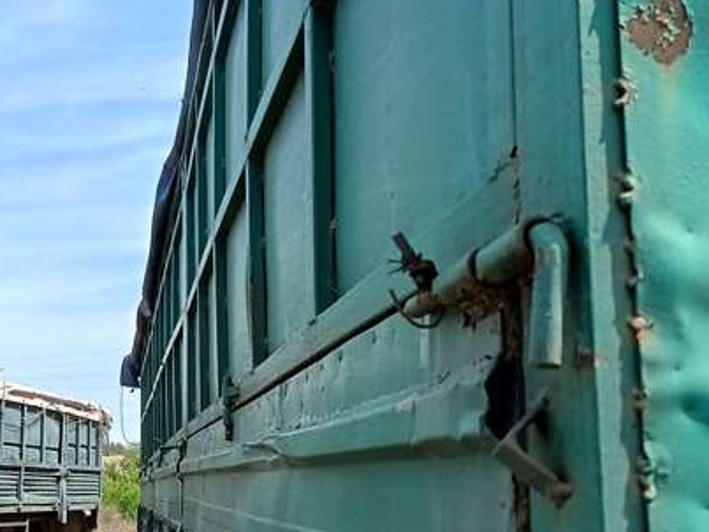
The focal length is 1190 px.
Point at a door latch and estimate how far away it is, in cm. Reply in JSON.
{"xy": [530, 460], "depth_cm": 152.4}
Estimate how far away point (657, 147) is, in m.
1.520
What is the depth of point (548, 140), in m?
1.580
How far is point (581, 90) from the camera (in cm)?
152.4
